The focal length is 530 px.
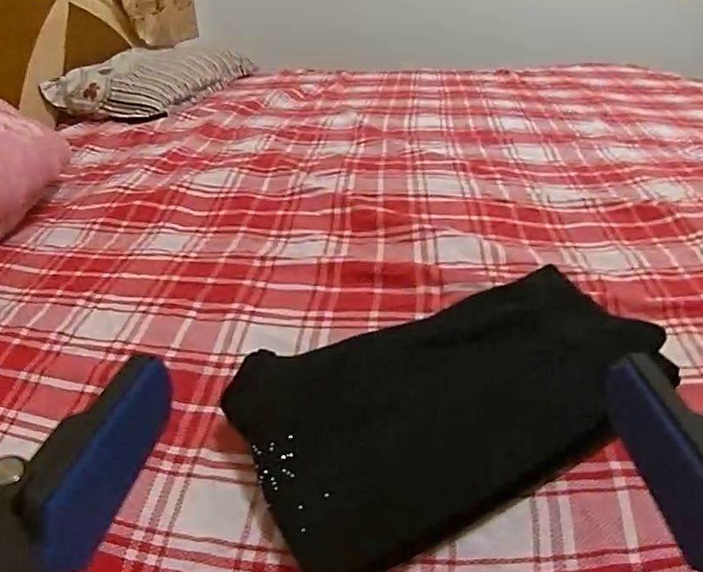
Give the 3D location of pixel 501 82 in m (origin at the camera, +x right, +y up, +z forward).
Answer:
(0.399, 0.536, 1.277)

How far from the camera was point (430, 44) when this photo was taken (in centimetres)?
215.8

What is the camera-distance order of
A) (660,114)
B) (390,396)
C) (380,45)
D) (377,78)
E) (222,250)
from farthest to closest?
1. (380,45)
2. (377,78)
3. (660,114)
4. (222,250)
5. (390,396)

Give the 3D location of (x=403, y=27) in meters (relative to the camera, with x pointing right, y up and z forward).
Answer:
(0.226, 1.143, 2.128)

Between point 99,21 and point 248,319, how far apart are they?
3.973ft

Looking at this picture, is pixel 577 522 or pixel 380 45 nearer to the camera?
pixel 577 522

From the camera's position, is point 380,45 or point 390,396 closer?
point 390,396

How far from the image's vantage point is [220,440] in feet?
1.12

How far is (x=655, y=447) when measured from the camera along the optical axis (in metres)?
0.09

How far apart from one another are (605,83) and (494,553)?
140.2 cm

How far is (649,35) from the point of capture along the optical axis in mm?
2015

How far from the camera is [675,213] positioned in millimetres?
576

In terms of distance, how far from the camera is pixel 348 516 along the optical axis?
265mm

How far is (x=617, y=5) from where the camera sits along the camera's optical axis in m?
1.97

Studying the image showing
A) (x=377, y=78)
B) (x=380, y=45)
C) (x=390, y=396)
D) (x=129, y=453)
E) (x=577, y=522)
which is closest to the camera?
(x=129, y=453)

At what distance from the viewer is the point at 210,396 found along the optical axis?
37.9 centimetres

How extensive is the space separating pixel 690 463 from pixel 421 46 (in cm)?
237.7

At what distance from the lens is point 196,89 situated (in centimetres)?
122.5

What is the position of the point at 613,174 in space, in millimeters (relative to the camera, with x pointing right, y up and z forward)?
(390, 157, 701)

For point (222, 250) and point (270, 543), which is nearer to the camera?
point (270, 543)

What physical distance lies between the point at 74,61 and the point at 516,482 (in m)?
1.36

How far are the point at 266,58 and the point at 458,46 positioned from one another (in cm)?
89.4

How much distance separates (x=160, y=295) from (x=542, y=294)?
0.35m
